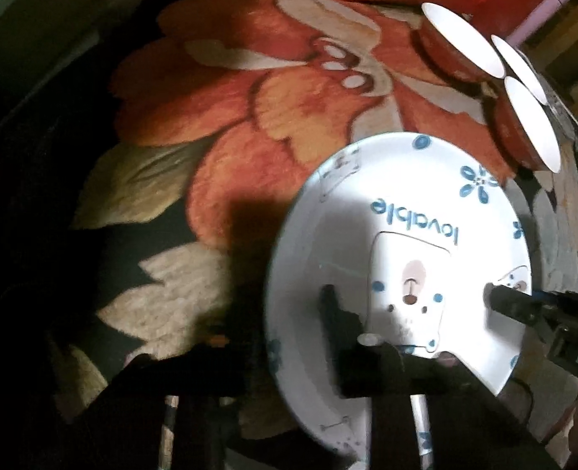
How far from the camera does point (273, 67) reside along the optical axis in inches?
6.34

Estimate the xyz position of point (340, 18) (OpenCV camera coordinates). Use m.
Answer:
(0.050, -0.216, 0.187)

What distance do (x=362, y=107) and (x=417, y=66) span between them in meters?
0.103

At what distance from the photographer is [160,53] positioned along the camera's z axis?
14.9 cm

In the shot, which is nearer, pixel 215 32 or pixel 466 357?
pixel 466 357

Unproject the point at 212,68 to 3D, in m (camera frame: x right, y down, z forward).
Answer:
(-0.057, -0.121, 0.154)

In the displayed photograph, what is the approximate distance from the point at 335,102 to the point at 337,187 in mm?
77

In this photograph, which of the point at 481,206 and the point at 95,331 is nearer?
the point at 95,331

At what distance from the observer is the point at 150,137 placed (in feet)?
0.454

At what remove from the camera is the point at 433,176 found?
139 millimetres

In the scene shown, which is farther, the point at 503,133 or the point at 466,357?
the point at 503,133

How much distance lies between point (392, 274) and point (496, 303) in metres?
0.086

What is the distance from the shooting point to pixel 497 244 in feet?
0.462

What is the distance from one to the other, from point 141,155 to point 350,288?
14.7 centimetres

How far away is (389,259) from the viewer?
0.141m

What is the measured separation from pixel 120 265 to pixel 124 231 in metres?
0.020

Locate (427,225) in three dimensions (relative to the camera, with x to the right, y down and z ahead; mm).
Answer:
(88, -6, 147)

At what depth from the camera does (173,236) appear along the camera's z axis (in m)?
0.132

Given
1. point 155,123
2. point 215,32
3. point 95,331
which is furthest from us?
point 215,32

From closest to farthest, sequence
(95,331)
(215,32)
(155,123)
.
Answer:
(95,331) < (155,123) < (215,32)

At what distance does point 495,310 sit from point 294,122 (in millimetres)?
189

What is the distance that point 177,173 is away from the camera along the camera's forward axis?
13.8cm

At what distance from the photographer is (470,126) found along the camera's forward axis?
0.186 metres
